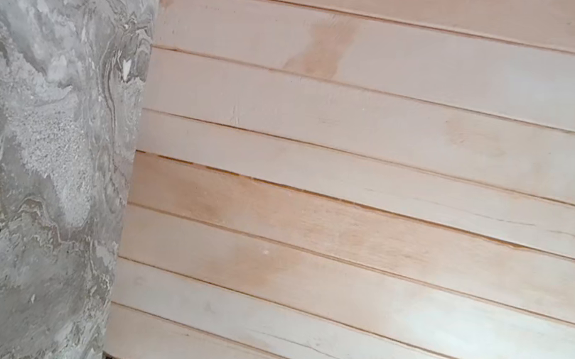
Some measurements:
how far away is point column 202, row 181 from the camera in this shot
It's 57.1 cm away.
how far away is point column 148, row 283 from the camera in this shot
It's 60.7 cm away.
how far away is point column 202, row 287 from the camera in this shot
It's 60.9 cm away.
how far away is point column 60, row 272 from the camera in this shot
It's 34.0 cm away.
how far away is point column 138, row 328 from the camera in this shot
It's 62.6 cm away.
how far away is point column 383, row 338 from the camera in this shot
It's 62.4 cm away.
